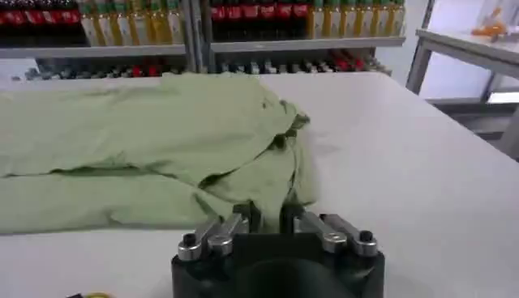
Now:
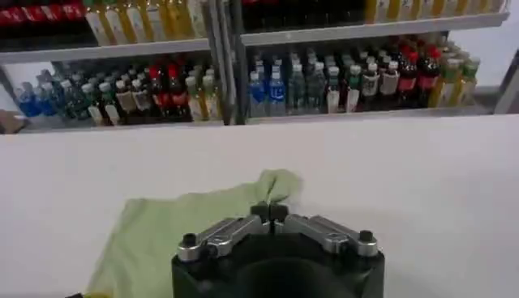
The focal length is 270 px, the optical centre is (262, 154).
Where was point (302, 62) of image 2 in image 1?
[260, 67]
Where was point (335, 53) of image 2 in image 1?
[287, 63]
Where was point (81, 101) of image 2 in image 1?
hidden
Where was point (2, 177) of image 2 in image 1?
[62, 94]
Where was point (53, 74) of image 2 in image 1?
[40, 71]
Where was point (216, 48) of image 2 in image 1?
[190, 52]
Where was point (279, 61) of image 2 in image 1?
[242, 68]
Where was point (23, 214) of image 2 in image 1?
[84, 104]
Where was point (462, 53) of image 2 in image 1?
[380, 66]
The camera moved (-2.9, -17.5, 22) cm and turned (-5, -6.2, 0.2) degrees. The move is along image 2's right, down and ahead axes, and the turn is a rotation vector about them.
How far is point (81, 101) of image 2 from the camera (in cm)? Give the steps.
Match in image 1: hidden, so can't triangulate
Depth by eye ≈ 110.3 cm
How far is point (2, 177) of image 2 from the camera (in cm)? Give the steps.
Match in image 1: (62, 94)
Lens distortion: small
Corrected for the turn = (62, 94) rotated by (5, 6.2, -0.2) degrees = (100, 75)
Shift in y = 75 − 177 = -102 px
Pixels from centre = 75 − 154 = -79 px
Depth = (focal length × move down − pixels from centre × move ahead) ÷ shift = (270 × (-17.5) − (-79) × 22) ÷ (-102) = (-4725 − (-1738)) ÷ (-102) = -2987 ÷ (-102) = 29.3 cm
